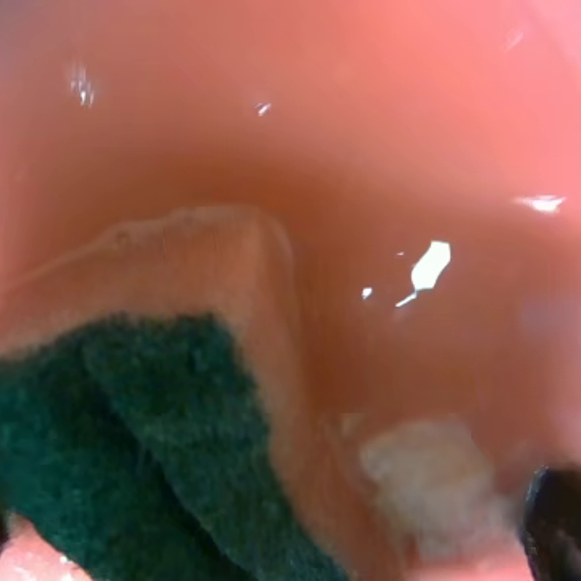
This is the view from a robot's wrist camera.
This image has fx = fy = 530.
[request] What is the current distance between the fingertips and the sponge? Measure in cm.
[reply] 4.3 cm
